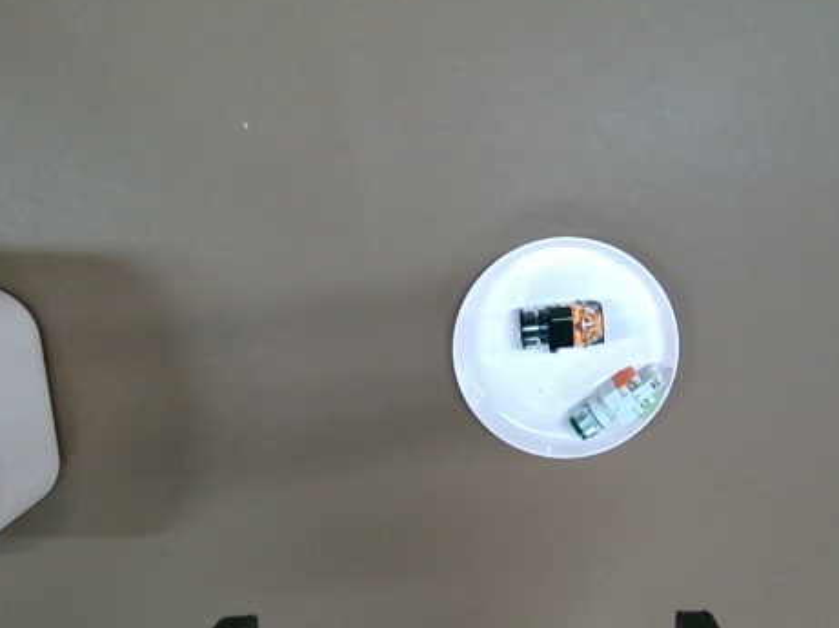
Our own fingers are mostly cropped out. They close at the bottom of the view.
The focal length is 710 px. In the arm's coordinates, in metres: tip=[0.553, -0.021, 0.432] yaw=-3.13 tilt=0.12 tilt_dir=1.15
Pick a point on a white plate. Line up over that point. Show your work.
White plate: pixel (523, 394)
Where the gripper would land: (521, 328)
Error right in the image ≈ 0.000 m
Error up in the image ≈ -0.060 m
Image right, in the arm's axes = (cos(yaw), sin(yaw)) = (cos(-3.13), sin(-3.13)) = (-1.000, -0.012)
Image up, in the arm's axes = (-sin(yaw), cos(yaw)) = (0.012, -1.000)
Move = error right × image right + error up × image up = 0.000 × (-1.000, -0.012) + (-0.060) × (0.012, -1.000) = (-0.001, 0.060) m
New position = tip + move = (0.553, -0.021) + (-0.001, 0.060) = (0.552, 0.039) m
Length of the move = √((-0.001)² + 0.060²) = 0.060 m
Lined up before the move (within 0.02 m)? 0.060 ≥ 0.02, so no
